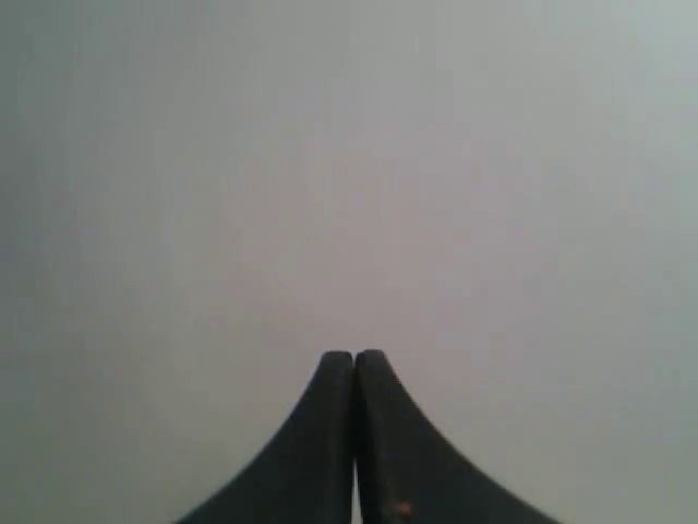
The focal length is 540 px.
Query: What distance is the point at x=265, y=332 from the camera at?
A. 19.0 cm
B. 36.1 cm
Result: B
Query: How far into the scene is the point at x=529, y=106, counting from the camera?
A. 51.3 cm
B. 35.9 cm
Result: B
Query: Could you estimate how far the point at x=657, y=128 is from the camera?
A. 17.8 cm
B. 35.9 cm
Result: B
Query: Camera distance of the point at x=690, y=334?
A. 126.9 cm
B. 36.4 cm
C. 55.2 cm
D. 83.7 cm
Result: B
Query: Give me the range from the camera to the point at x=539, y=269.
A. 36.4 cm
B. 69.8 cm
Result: A
